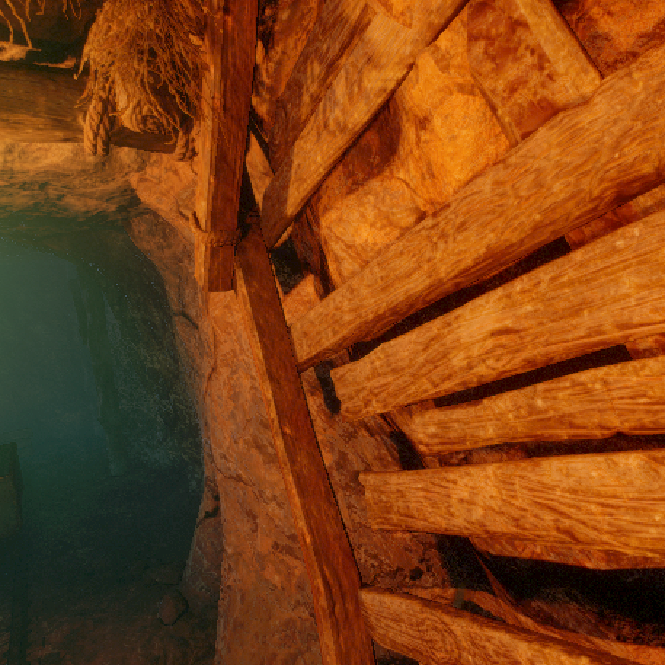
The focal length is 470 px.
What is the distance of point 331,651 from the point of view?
6.70ft

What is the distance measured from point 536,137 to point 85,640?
19.5 ft

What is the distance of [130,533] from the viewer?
6.76 meters

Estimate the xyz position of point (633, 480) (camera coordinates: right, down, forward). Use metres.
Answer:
(0.69, 0.35, 1.06)

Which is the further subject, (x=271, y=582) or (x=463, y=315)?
(x=271, y=582)

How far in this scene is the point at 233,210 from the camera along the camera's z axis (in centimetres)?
232

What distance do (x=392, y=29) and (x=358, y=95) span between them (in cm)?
23

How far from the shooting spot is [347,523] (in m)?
3.10

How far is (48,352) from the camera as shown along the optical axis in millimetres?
11917

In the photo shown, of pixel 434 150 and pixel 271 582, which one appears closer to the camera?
pixel 434 150

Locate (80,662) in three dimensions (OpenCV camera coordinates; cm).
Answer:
(-248, 326, 432)

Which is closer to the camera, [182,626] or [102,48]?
[102,48]

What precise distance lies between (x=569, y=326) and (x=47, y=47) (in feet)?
11.2

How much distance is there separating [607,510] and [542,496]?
0.18 metres

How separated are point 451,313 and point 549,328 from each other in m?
0.34

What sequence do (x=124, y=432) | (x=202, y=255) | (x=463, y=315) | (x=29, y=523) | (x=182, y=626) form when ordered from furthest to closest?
(x=124, y=432) > (x=29, y=523) > (x=182, y=626) > (x=202, y=255) > (x=463, y=315)

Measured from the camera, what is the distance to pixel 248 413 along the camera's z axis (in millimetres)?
3895

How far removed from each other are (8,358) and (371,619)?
12.2 metres

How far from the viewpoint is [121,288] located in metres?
6.86

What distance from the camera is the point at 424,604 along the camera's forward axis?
1.77 meters

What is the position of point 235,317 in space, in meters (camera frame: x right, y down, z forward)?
(-0.80, -0.10, 3.81)

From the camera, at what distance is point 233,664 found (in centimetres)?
349

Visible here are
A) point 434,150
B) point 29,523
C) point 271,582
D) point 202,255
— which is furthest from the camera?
point 29,523
